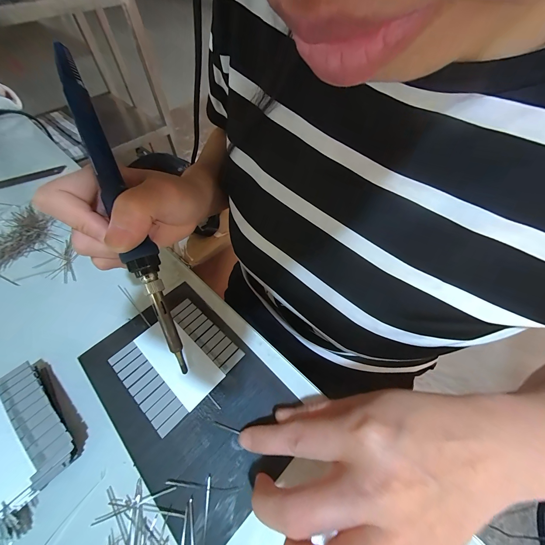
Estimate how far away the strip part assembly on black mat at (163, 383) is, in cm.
21.0
